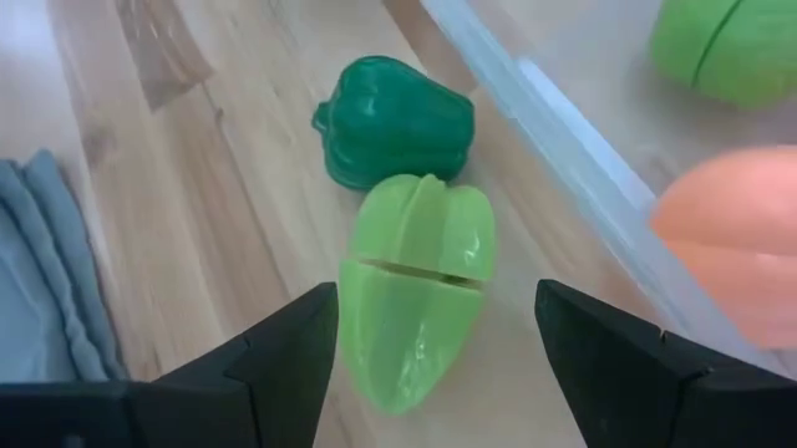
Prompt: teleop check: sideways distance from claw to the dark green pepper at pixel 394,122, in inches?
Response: 0.5 in to the left.

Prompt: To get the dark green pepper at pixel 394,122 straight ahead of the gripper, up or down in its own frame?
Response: Up.

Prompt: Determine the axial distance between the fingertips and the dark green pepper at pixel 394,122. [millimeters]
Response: 38 mm.

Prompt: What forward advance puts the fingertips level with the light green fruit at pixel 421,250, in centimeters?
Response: 1.4 cm.

